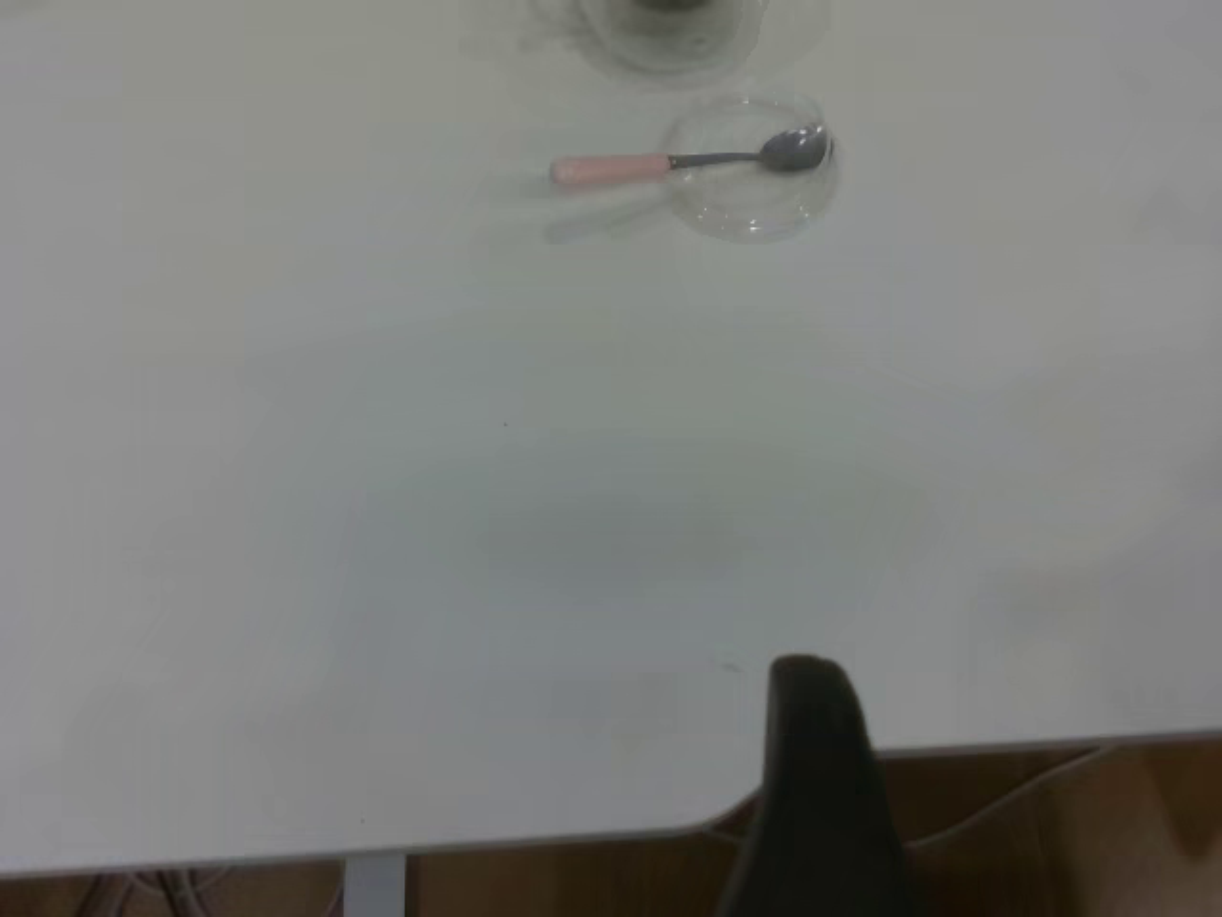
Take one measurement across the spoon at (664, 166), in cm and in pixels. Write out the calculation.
Real size ≈ 13.6 cm
Edges: (553, 182), (831, 144)
Size in the image = sqrt((831 - 553)^2 + (182 - 144)^2) = 281 px
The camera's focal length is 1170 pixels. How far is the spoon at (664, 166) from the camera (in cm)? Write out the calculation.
Depth = focal length * real size / size in the image = 1170 * 13.6 / 281 = 56.6 cm
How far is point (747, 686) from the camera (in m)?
0.46
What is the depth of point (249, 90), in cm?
59.6
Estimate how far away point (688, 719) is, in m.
0.45
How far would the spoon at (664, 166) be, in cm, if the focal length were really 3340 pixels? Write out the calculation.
Depth = focal length * real size / size in the image = 3340 * 13.6 / 281 = 161.7 cm
